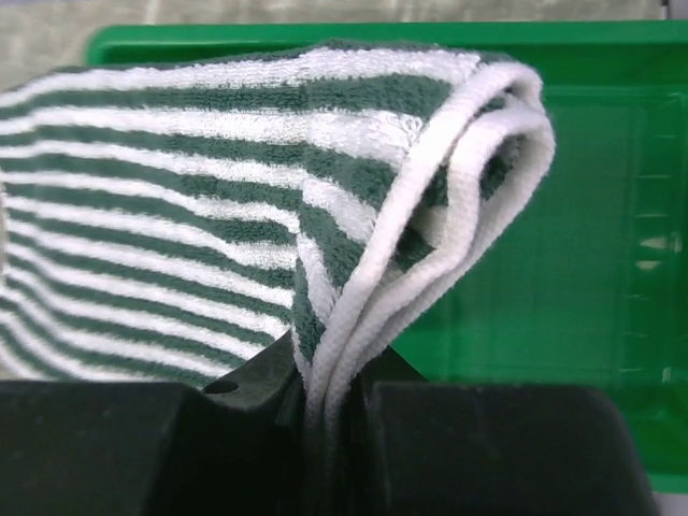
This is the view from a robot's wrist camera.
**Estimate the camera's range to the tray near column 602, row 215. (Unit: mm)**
270 millimetres

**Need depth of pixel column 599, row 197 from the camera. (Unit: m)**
0.269 metres

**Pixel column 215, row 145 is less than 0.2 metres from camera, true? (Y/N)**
Y

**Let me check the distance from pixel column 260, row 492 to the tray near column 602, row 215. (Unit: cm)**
28.2 centimetres

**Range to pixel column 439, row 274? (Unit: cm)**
8.3 centimetres

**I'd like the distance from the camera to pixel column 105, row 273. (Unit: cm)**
20.1 centimetres

